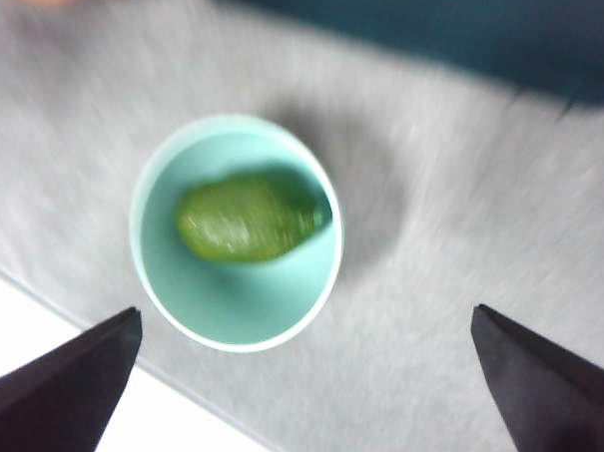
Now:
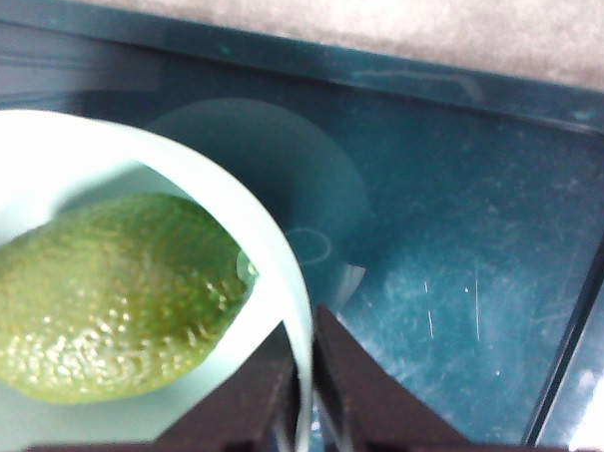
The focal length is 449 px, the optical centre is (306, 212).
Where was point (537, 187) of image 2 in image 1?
out of view
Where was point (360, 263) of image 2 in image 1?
out of view
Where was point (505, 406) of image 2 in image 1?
out of view
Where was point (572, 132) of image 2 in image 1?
out of view
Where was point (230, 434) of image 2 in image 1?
on the gripper
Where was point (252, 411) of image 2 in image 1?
on the gripper
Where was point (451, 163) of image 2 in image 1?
out of view
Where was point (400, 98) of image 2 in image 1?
out of view
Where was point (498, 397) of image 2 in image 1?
out of view
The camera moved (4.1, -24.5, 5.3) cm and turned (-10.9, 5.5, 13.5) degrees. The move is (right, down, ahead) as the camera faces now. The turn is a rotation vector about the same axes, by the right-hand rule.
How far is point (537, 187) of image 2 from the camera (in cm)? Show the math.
In image 1: out of view, so can't triangulate
Depth by eye ≈ 12.4 cm
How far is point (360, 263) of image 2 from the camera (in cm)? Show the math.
In image 1: out of view, so can't triangulate
Depth by eye ≈ 14.2 cm
